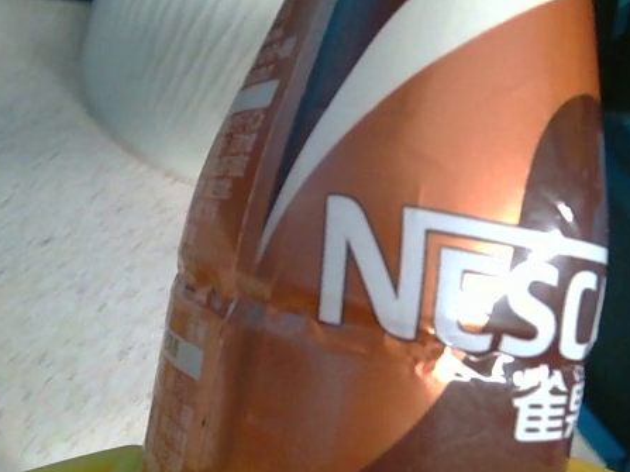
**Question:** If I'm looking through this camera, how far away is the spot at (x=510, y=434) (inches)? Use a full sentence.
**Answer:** From the lens, the spot at (x=510, y=434) is about 2 in away.

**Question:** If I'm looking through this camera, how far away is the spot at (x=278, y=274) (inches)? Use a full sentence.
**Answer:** From the lens, the spot at (x=278, y=274) is about 2 in away.

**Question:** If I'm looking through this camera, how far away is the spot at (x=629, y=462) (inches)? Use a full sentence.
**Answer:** From the lens, the spot at (x=629, y=462) is about 23 in away.

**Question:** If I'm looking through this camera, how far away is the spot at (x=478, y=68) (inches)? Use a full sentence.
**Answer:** From the lens, the spot at (x=478, y=68) is about 2 in away.

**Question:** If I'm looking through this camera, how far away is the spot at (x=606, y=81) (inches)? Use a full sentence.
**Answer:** From the lens, the spot at (x=606, y=81) is about 7 in away.

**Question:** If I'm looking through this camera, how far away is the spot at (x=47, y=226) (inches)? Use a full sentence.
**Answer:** From the lens, the spot at (x=47, y=226) is about 15 in away.

